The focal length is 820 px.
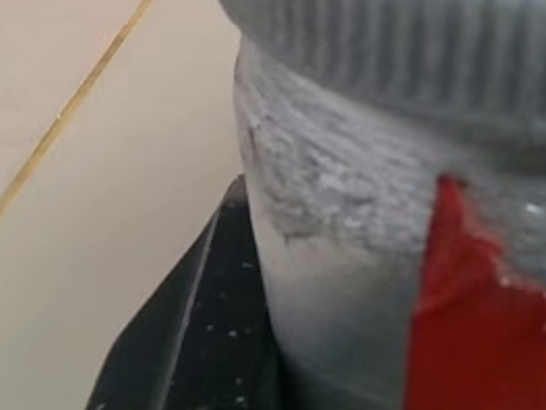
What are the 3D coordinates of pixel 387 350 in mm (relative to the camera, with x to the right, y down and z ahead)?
(8, 10, 57)

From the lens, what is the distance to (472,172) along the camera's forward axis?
0.051 metres

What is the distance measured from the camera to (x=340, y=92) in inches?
2.05

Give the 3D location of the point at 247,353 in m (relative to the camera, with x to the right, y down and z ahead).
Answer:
(-0.002, 0.011, 0.064)

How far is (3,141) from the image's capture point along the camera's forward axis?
1.216ft

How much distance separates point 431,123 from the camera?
50 mm

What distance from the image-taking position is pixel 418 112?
0.050 meters

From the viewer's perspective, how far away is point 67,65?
416 mm

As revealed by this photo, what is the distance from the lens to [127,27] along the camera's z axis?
44.3 centimetres

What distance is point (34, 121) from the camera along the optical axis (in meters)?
0.382

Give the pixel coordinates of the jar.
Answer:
(528, 313)
